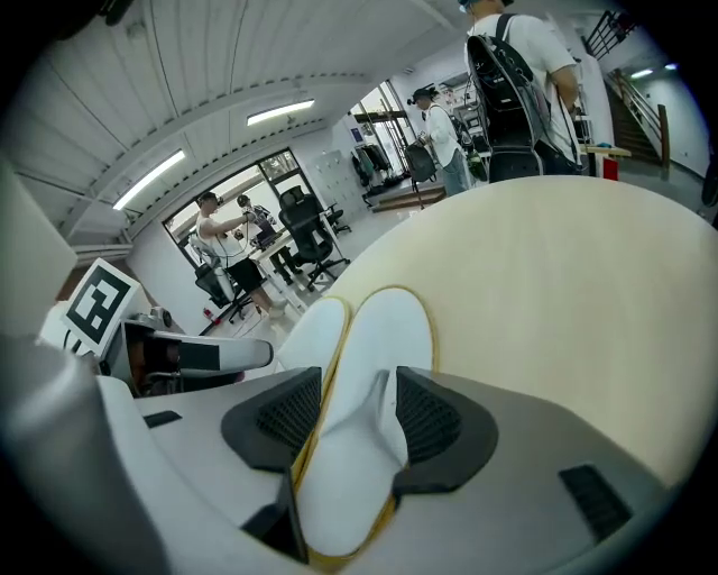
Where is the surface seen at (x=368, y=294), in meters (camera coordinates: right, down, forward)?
(0.020, 0.015, 0.267)

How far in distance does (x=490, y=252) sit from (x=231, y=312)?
417.2 centimetres

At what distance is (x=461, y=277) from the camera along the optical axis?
20.7cm

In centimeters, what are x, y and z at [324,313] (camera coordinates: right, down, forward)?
(-4.9, 4.6, 26.5)

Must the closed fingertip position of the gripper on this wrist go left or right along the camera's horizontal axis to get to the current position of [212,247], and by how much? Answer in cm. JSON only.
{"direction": "left", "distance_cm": 163.9}

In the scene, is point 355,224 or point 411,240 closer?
point 411,240

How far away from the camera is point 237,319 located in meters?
2.788

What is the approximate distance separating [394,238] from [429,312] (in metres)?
0.262

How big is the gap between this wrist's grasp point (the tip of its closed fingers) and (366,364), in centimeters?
6.0

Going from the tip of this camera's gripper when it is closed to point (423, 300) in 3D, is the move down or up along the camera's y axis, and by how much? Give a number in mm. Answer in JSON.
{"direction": "up", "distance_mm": 33}

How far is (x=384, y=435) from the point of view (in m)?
0.107

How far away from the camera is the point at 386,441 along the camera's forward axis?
0.358ft

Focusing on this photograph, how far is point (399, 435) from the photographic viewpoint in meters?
0.108

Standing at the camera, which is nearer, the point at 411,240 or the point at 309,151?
the point at 411,240

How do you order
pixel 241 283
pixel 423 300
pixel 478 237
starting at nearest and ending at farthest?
1. pixel 423 300
2. pixel 478 237
3. pixel 241 283

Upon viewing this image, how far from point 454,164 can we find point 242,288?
3.036 meters

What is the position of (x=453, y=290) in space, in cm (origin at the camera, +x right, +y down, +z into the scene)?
(12.5, 0.7, 19.9)

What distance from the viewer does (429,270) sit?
0.828 feet

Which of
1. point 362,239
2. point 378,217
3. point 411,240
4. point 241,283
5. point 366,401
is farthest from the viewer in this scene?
point 378,217

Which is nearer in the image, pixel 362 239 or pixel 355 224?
pixel 362 239

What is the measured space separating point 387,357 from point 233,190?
4.824m

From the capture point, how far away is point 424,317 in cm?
18.0

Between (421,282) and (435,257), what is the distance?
2.61 inches

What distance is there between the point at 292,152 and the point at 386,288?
513.9cm

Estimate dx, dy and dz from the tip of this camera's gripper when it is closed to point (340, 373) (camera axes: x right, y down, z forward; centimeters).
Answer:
(-0.9, 3.8, 5.7)

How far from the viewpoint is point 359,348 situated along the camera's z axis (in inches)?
6.96

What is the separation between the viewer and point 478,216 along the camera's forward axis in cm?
31.1
